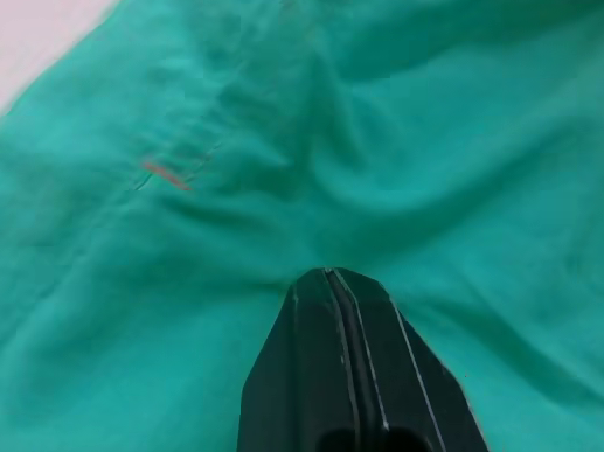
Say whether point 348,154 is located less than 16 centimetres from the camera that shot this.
yes
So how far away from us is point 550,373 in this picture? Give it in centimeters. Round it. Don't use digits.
nine centimetres
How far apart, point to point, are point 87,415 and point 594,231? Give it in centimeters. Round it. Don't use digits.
eleven centimetres
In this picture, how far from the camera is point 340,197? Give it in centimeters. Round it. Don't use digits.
ten centimetres
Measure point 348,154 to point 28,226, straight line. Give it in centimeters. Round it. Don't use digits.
six centimetres
